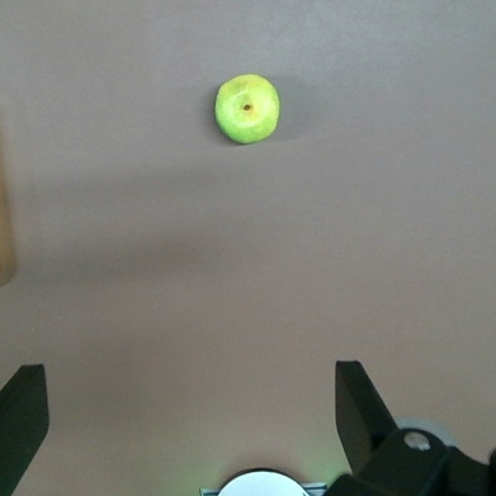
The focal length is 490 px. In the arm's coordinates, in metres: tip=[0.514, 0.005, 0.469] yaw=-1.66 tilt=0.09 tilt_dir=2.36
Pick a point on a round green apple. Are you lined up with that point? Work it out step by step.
Round green apple: at (248, 102)
Going straight down, the gripper lands at: (233, 171)
Error right in the image ≈ 0.019 m
Error up in the image ≈ 0.087 m
Image right, in the arm's axes = (cos(yaw), sin(yaw)) = (cos(-1.66), sin(-1.66)) = (-0.089, -0.996)
Image up, in the arm's axes = (-sin(yaw), cos(yaw)) = (0.996, -0.089)
Move = error right × image right + error up × image up = 0.019 × (-0.089, -0.996) + 0.087 × (0.996, -0.089) = (0.085, -0.027) m
New position = tip + move = (0.514, 0.005) + (0.085, -0.027) = (0.599, -0.022) m
Distance to move = √(0.085² + (-0.027)²) = 0.089 m
Lined up (within 0.02 m)? 0.089 ≥ 0.02, so no
